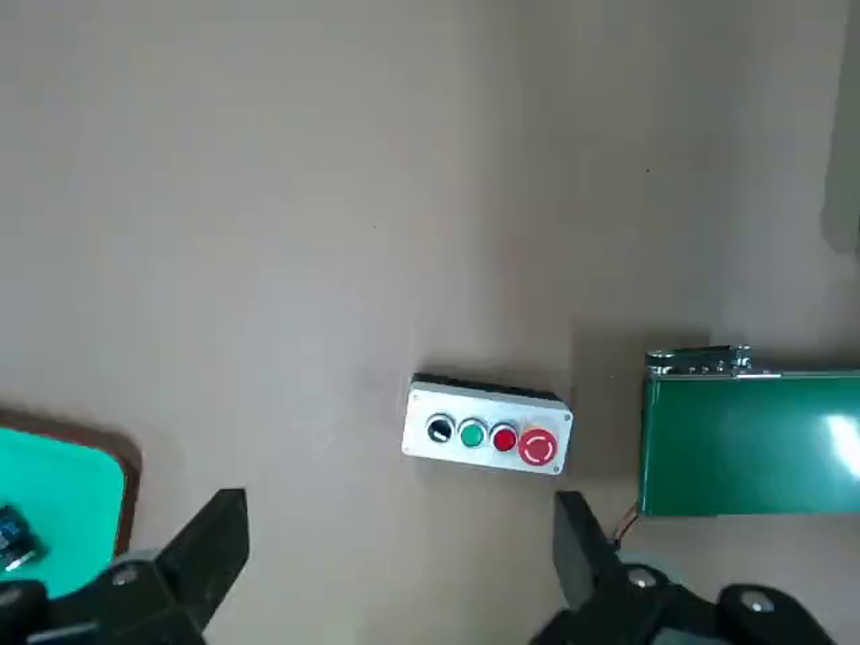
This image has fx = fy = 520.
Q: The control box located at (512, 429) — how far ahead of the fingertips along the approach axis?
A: About 36.6 centimetres
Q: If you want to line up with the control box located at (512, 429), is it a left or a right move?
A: Right
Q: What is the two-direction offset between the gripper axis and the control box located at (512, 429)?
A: 8.4 centimetres right and 9.7 centimetres down
